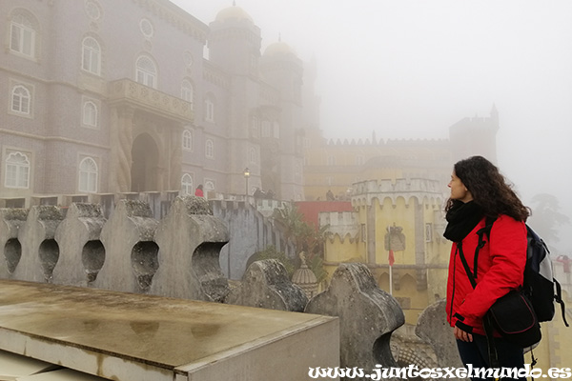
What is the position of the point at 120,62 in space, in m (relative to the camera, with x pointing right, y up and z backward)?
(-9.66, 7.49, -23.03)

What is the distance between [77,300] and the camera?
8.65 ft

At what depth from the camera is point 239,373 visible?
1.41m

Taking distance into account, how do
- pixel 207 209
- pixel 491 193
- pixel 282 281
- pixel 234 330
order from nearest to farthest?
pixel 234 330, pixel 491 193, pixel 282 281, pixel 207 209

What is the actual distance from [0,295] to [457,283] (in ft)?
10.3

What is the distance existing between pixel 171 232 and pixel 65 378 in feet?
5.30

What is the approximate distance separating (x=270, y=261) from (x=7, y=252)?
3.86m

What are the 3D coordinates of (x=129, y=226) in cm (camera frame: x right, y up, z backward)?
(-134, -31, -337)

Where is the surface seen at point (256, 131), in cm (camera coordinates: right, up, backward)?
(-271, 547, -3678)

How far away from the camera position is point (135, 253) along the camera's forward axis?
3.36 meters

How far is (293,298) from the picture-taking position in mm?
2473

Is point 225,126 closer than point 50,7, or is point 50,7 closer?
point 50,7

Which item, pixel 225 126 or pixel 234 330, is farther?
pixel 225 126

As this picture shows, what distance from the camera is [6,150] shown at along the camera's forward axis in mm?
17641

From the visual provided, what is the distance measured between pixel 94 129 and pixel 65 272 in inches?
774

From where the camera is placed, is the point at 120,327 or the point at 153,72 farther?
the point at 153,72

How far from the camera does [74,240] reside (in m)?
3.84

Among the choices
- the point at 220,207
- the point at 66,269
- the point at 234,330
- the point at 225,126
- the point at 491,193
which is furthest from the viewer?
the point at 225,126

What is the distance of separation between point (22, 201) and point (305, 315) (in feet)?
40.5

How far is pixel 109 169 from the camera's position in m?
21.8

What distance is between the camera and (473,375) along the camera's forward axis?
2043 mm

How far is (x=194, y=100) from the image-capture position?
1159 inches

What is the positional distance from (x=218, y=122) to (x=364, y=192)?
45.5 ft
